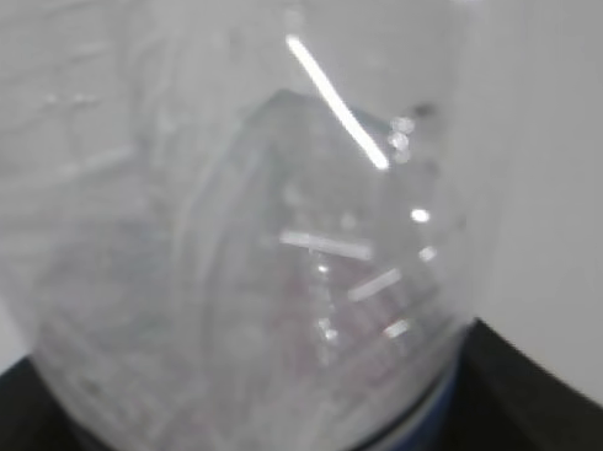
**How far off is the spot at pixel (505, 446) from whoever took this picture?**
7.7 cm.

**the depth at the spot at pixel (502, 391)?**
8.2 cm.

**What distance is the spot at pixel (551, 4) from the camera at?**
36.3 cm.

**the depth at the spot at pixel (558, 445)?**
7.0 cm.

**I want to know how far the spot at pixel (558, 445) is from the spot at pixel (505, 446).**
0.8 cm.

